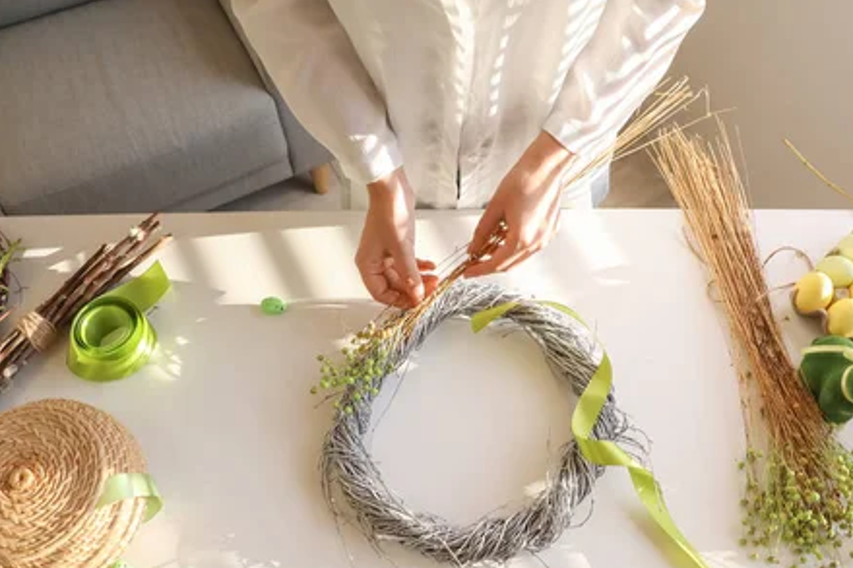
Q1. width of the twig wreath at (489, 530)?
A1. Roughly 12.6 inches.

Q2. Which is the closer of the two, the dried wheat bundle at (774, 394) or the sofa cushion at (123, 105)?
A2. The dried wheat bundle.

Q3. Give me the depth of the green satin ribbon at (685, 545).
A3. Roughly 41.3 inches.

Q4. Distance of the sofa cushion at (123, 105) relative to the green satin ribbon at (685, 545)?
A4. Roughly 50.4 inches.

